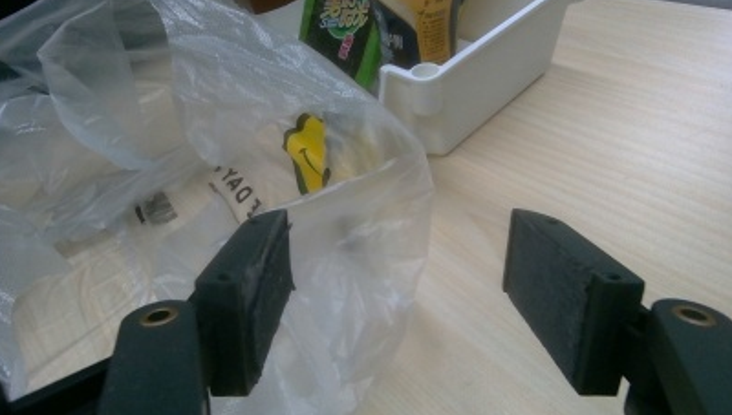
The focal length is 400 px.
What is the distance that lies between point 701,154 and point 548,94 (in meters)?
0.112

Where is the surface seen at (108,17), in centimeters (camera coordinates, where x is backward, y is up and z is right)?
(-22.7, 11.0, -14.8)

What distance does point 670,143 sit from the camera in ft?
0.883

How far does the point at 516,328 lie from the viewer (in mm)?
203

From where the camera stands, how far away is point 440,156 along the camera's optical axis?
0.974ft

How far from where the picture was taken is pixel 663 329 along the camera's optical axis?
0.062 meters

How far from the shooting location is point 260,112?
0.161 meters

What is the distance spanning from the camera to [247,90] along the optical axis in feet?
0.531

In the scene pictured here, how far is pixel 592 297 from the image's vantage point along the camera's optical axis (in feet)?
0.232

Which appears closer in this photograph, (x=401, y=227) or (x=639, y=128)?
(x=401, y=227)

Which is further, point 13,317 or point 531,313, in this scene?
point 13,317

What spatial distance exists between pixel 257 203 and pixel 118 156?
0.317ft

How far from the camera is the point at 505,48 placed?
267 mm

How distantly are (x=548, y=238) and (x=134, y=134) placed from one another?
0.280m

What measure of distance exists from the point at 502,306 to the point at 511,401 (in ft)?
0.157

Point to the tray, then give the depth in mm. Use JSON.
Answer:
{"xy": [485, 74], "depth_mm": 266}

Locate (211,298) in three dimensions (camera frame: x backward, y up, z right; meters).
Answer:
(-0.066, -0.015, -0.026)
